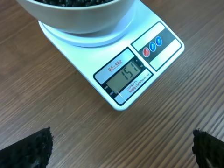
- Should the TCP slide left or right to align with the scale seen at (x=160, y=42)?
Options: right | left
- right
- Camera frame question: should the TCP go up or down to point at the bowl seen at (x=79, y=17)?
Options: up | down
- up
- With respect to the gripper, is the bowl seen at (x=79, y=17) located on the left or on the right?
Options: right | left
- left
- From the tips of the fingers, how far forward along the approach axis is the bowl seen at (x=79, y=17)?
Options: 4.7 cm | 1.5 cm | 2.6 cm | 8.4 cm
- 8.4 cm
